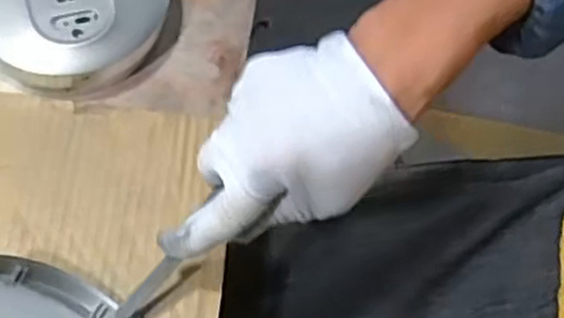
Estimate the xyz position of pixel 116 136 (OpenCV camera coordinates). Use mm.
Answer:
(-104, -14, 459)

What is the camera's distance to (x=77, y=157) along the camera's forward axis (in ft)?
1.472

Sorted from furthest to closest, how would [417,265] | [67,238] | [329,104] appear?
[417,265] → [67,238] → [329,104]

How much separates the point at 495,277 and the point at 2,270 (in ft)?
0.902

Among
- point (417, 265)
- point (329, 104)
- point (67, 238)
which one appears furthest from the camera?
point (417, 265)

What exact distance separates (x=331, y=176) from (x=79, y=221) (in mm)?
161

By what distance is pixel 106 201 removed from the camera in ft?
1.445

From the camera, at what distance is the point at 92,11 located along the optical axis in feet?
1.526

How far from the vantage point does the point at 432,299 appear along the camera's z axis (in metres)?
0.489

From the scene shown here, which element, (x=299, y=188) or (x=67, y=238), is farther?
(x=67, y=238)

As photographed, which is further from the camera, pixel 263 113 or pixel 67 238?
pixel 67 238

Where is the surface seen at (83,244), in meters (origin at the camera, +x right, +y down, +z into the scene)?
(-0.118, 0.051, 0.428)

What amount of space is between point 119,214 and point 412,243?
19.1 cm

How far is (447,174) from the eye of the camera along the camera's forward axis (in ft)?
1.782

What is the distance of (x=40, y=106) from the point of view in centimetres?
46.1

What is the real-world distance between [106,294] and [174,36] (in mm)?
187

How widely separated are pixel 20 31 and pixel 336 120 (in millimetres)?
221

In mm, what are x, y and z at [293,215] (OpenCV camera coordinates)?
(5, 30, 391)

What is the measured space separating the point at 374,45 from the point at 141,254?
175 mm

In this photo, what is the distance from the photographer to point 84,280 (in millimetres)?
420

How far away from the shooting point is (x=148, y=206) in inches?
17.38

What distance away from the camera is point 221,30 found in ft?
1.683

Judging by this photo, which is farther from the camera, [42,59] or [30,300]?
[42,59]
